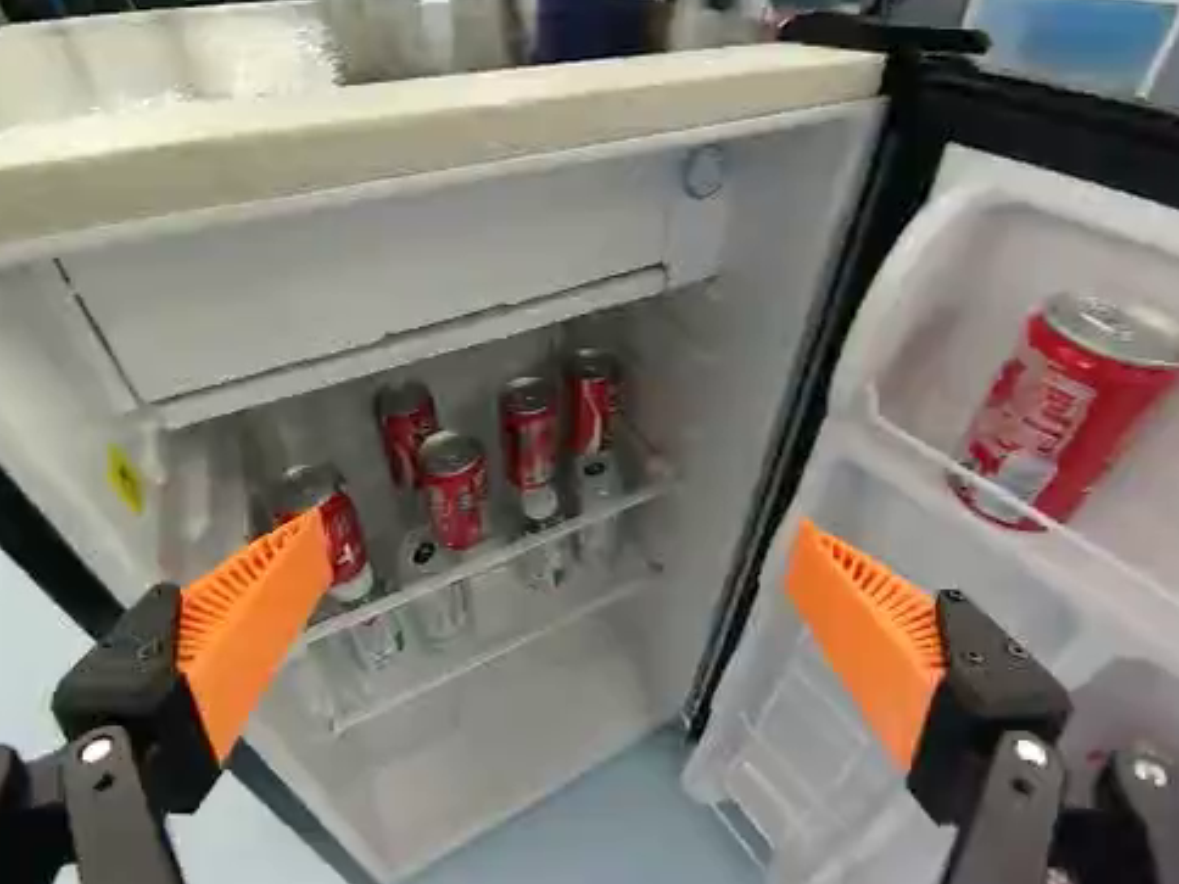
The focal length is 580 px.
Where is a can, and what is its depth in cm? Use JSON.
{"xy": [454, 493], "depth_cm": 49.3}
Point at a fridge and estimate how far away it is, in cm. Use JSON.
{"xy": [373, 137], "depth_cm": 20.3}
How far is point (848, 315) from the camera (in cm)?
37.0
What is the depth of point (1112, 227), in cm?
23.5
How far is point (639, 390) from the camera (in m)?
0.619
